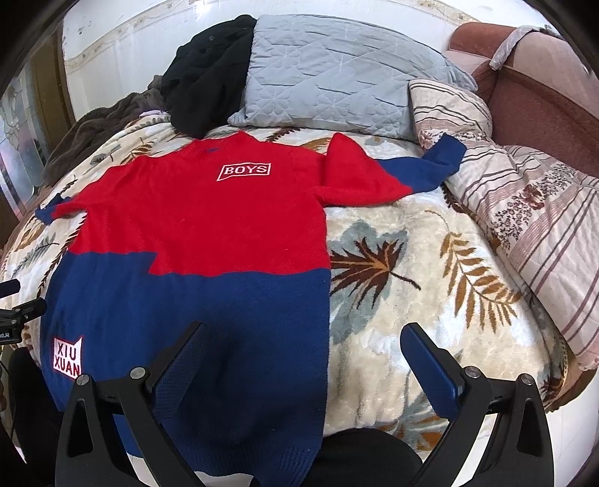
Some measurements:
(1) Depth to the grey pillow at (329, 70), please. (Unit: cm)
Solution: 41.3 centimetres
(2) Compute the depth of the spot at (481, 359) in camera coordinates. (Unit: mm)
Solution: 166 millimetres
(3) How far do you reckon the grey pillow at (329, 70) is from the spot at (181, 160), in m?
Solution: 0.390 metres
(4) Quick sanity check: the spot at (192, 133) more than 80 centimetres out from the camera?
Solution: Nope
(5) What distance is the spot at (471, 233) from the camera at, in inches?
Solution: 10.9 inches
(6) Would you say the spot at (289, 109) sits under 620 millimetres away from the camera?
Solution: Yep
